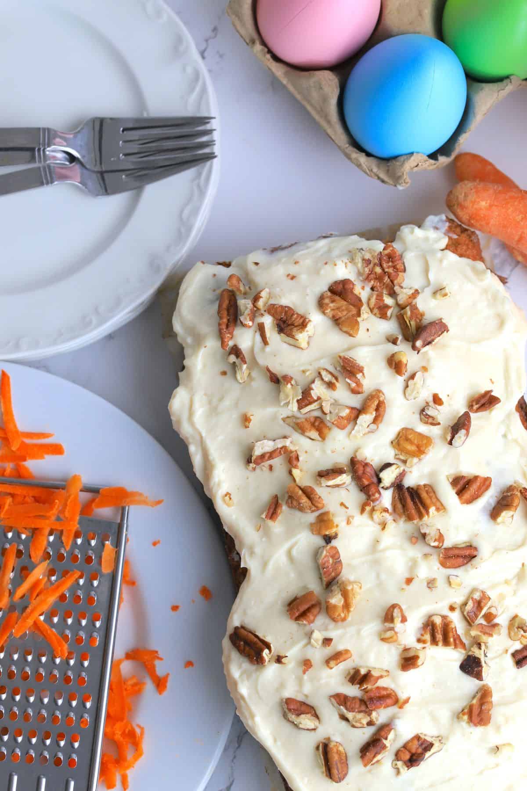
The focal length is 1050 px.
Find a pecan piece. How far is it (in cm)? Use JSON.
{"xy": [227, 316], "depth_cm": 38.3}
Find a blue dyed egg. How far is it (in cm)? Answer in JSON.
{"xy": [405, 96], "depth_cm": 38.5}
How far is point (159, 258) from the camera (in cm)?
41.6
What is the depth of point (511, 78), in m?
0.41
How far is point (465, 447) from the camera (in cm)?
37.5
